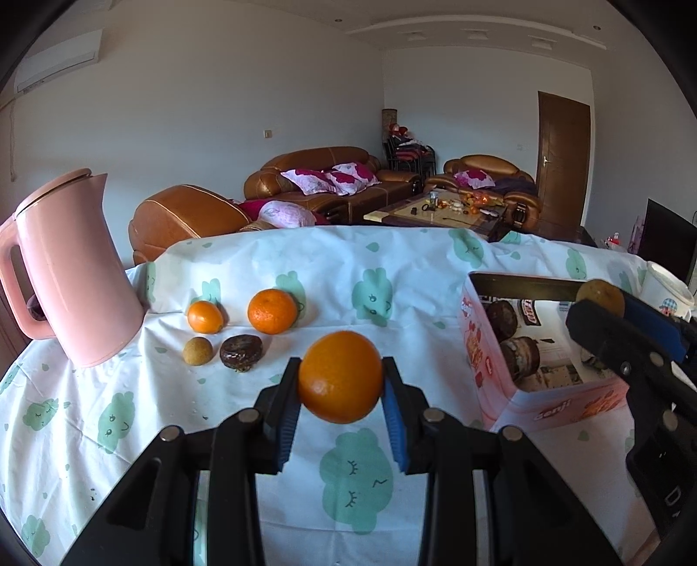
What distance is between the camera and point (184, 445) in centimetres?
6.1

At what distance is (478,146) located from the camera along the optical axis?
3258mm

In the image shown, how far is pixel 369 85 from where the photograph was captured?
3268mm

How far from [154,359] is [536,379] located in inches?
13.84

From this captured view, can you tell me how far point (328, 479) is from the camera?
0.134 metres

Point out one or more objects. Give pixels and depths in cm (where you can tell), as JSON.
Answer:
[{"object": "dark wrinkled fruit", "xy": [241, 351], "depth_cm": 20.4}, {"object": "small tan fruit", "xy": [197, 351], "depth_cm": 21.1}, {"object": "large mandarin", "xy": [273, 311], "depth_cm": 24.1}, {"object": "pink kettle", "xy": [74, 270]}, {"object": "brownish-green fruit", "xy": [599, 297]}, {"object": "coffee table", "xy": [436, 213], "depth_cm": 167.0}]

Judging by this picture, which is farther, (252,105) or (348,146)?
(348,146)

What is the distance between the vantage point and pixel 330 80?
2.696 meters

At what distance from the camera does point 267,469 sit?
64 millimetres

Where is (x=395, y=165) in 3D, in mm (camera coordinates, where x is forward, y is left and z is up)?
(3684, -848, 2043)

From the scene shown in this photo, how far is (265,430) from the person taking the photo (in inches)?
2.86

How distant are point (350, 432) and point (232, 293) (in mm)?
197

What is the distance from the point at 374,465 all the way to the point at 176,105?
2.642 metres

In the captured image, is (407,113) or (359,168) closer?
(359,168)

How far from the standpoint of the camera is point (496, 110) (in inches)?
109.37

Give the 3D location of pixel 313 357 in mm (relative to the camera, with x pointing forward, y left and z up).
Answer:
(103, 11, -23)

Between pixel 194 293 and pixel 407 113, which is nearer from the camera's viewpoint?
pixel 194 293

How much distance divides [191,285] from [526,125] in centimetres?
458.8
